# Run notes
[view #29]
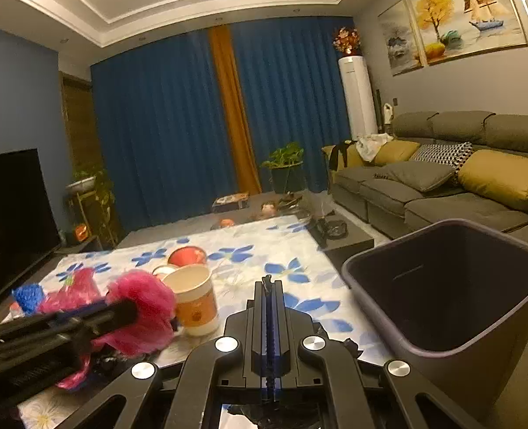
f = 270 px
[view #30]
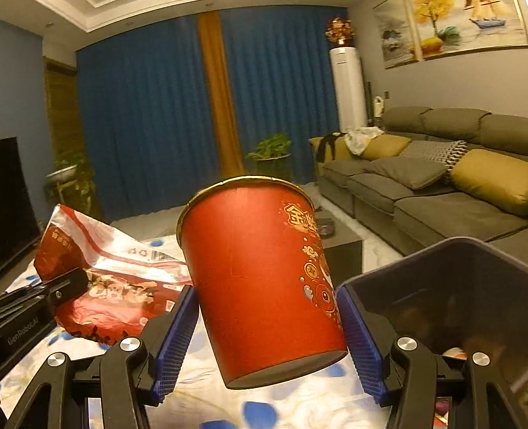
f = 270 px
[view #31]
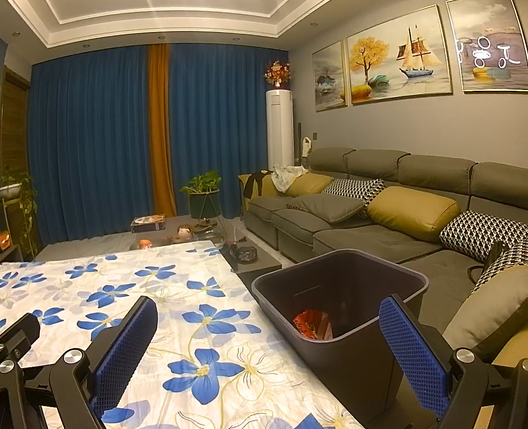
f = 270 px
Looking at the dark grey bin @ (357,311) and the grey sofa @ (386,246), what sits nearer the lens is the dark grey bin.
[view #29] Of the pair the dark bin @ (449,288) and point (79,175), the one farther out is point (79,175).
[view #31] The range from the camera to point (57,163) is 2.61 m.
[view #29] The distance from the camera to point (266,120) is 3.24 m.
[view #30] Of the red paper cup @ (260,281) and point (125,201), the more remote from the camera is point (125,201).
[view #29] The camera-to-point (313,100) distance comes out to 3.22 m.
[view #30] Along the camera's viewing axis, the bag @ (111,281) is 0.18 m out.
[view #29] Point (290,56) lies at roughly 3.03 m from the camera.
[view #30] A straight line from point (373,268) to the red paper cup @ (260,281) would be 1.52 m long.
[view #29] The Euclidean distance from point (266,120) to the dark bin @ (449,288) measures 3.16 m.
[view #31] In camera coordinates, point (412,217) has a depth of 1.50 m.
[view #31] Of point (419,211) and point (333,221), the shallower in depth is point (419,211).
